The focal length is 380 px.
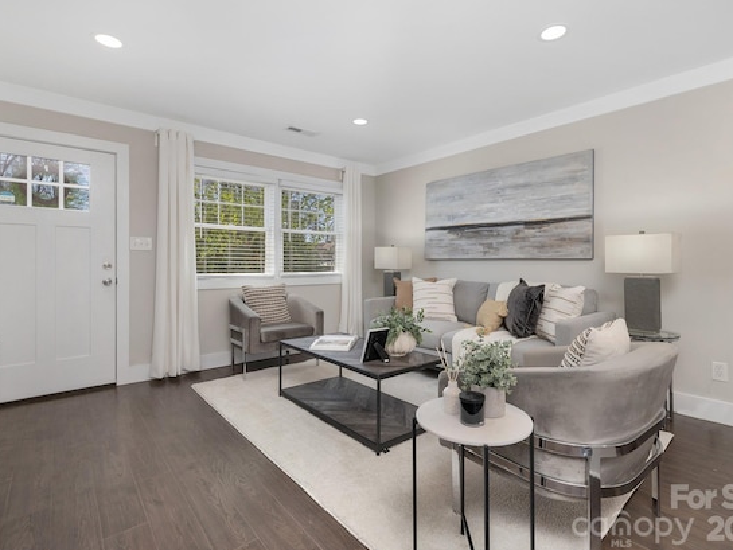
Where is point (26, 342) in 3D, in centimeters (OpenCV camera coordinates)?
(-288, 57, 334)

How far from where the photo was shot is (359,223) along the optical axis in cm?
544

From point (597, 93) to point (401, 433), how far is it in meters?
3.21

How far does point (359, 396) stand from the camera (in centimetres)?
315

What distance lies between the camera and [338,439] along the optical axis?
2.50 m

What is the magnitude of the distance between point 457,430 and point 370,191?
15.7 ft

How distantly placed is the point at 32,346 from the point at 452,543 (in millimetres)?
3720

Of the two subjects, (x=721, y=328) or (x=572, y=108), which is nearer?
(x=721, y=328)

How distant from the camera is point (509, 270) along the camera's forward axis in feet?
13.2

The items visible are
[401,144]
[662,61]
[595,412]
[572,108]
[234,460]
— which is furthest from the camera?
[401,144]

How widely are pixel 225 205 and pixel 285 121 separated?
1.23m

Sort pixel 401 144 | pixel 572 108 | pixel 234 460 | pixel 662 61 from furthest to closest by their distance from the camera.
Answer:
pixel 401 144 → pixel 572 108 → pixel 662 61 → pixel 234 460

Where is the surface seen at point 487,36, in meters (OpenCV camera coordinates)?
(0.78, -1.53, 2.44)

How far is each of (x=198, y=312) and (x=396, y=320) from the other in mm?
2528

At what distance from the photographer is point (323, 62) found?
2.80 metres

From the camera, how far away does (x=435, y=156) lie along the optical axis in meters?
4.80

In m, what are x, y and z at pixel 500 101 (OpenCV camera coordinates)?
(1.22, -1.57, 3.41)

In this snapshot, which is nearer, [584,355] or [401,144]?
[584,355]

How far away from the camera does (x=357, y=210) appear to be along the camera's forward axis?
5418 mm

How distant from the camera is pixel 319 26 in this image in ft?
7.80

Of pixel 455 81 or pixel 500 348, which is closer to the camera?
pixel 500 348

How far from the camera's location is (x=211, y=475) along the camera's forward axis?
211 centimetres

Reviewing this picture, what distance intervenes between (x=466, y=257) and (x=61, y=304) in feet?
13.1
